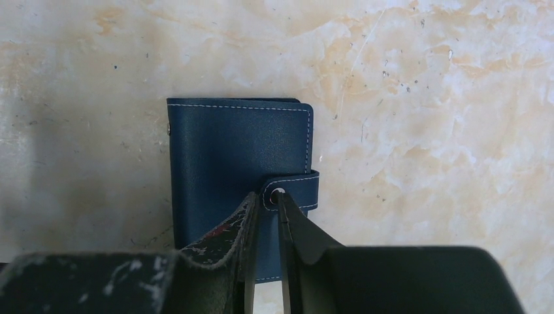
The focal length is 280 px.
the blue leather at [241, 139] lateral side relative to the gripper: left
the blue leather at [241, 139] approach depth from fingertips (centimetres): 2.4
